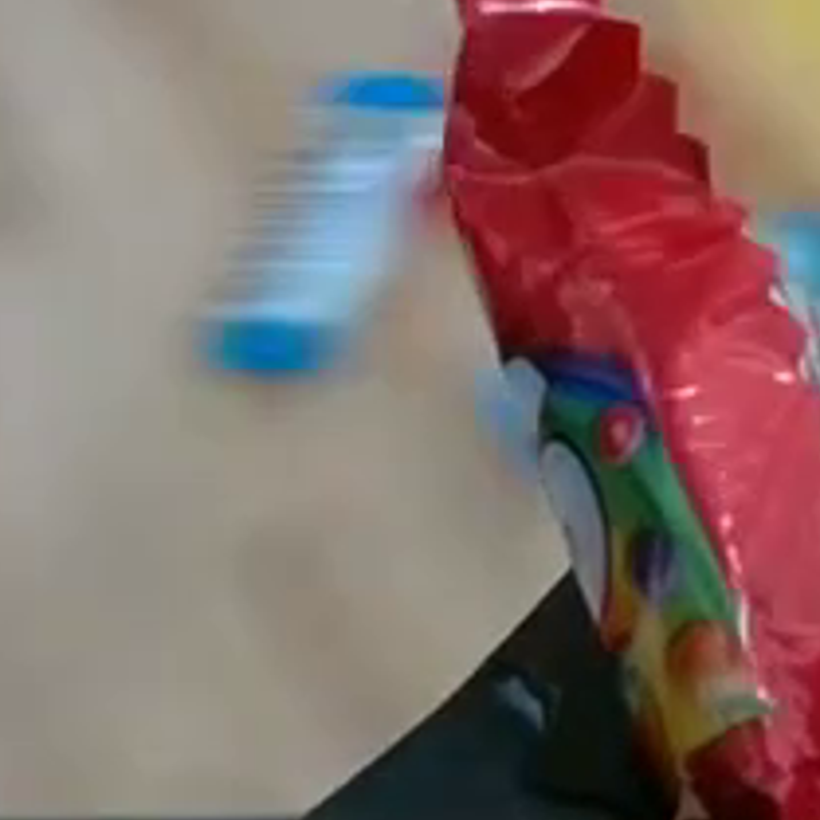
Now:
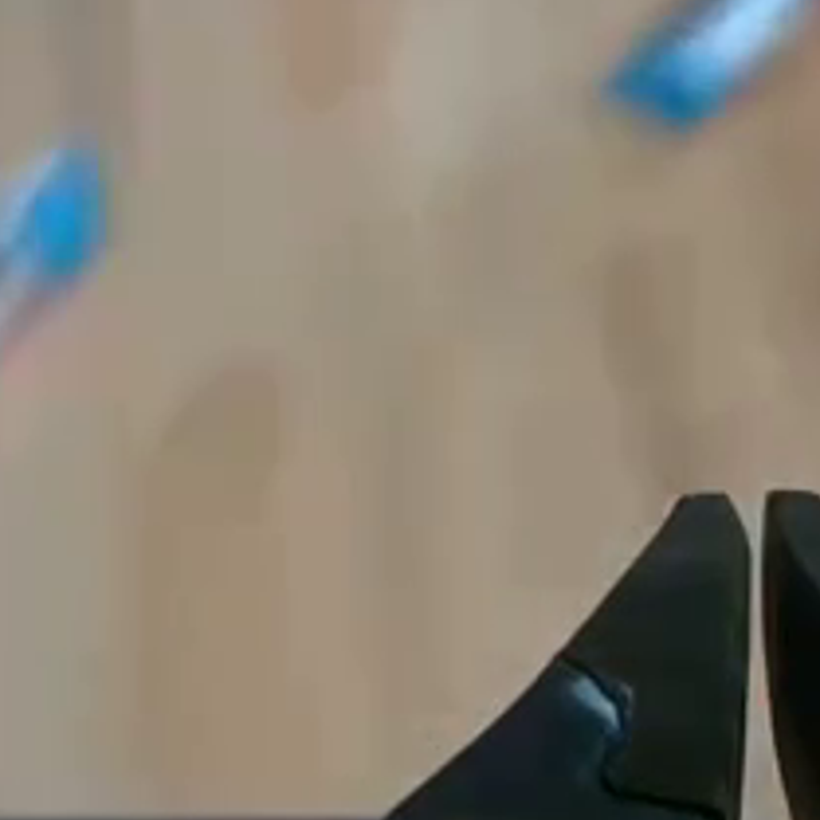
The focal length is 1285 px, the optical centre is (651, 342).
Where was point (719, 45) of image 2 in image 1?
[310, 280]
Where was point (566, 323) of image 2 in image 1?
[230, 621]
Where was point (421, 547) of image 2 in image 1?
out of view
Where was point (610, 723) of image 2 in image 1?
on the gripper
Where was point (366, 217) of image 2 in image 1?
out of view
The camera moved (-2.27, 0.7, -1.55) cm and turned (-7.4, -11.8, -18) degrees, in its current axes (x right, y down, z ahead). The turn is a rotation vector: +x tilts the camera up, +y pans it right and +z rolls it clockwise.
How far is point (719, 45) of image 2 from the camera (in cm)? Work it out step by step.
Same point in image 1: (310, 280)
Lens distortion: small
With the camera's turn undone = (310, 280) rotated by (7.4, 11.8, 18) degrees = (636, 57)
Disparity in x = 636 - 719 = -83 px
Pixels from centre = 636 - 651 = -15 px
Depth = (focal length × move right - pixels from centre × move ahead) / disparity = (1285 × (-2.27) - (-15) × (-1.55)) / (-83) = (-2916.95 - 23.25) / (-83) = -2940.2 / (-83) = 35.4 cm
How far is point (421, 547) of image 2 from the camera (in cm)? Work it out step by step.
Same point in image 1: out of view, so can't triangulate
Estimated depth ≈ 31.6 cm
